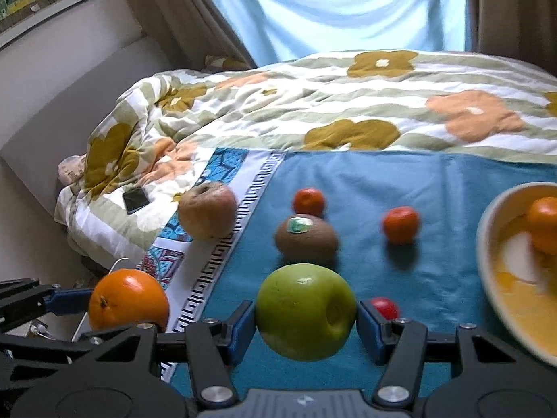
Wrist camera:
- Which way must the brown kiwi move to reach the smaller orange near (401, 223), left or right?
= right
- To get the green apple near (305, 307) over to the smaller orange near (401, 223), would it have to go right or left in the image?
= right
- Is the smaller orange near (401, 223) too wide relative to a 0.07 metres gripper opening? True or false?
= false
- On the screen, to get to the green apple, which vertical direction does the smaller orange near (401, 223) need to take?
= down
